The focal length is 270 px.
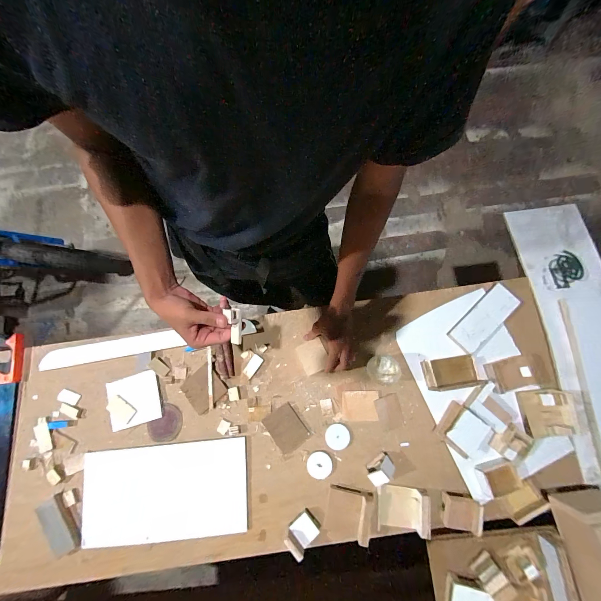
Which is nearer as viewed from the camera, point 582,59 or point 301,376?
point 301,376

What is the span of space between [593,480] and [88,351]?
3.869 feet

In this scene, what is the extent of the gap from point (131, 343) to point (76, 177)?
145.3 centimetres

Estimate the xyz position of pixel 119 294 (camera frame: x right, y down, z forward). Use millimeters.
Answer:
(-1009, -33, 1487)

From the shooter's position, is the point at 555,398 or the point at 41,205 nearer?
the point at 555,398

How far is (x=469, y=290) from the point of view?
0.69m

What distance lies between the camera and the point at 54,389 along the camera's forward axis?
0.63 meters

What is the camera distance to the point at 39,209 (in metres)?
1.54

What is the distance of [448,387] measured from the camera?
0.61 m

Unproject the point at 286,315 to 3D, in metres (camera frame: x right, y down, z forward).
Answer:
(-0.035, 0.037, 0.678)

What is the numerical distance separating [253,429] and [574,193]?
1.93m

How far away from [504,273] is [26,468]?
6.308 ft

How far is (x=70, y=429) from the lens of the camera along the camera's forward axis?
2.016 ft

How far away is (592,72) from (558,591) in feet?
7.52

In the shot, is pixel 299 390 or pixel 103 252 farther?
pixel 103 252

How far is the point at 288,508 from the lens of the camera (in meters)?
0.59

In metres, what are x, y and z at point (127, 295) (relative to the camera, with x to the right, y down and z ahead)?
(-0.963, -0.025, 1.482)

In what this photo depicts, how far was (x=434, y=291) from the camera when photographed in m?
0.69

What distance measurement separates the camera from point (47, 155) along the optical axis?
1.52 metres

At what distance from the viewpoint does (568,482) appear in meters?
0.59

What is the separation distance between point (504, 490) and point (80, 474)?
926mm
